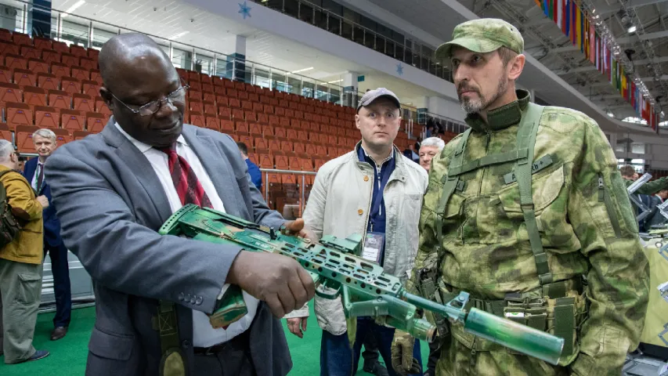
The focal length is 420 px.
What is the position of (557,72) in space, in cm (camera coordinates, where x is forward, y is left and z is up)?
(2069, -1113, 574)

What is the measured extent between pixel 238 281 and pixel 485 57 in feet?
3.72

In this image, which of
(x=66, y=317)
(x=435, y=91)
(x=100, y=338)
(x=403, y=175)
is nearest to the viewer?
(x=100, y=338)

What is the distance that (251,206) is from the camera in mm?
1362

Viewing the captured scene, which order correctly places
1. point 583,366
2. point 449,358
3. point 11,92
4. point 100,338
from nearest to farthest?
1. point 100,338
2. point 583,366
3. point 449,358
4. point 11,92

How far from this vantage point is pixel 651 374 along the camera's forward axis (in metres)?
2.94

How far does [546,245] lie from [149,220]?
1167 mm

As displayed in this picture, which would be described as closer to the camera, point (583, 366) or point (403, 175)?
point (583, 366)

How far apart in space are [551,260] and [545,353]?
68 centimetres

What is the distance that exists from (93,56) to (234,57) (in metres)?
3.93

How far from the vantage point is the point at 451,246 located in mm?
1535

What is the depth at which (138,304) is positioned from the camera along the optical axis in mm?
1015

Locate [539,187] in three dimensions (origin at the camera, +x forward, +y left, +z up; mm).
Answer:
(1326, -656, 1)

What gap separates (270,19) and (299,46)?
1.46 meters

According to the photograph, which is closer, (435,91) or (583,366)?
(583,366)

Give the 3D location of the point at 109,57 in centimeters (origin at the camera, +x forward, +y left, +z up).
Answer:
(103, 56, 32)

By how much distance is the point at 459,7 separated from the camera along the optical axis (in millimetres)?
13391

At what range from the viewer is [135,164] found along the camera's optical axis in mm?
1057

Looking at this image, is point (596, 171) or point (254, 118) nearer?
point (596, 171)

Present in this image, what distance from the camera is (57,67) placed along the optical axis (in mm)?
7840

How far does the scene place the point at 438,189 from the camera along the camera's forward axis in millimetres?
1686

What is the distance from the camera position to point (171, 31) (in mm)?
12859

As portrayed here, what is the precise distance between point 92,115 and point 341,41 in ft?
27.6
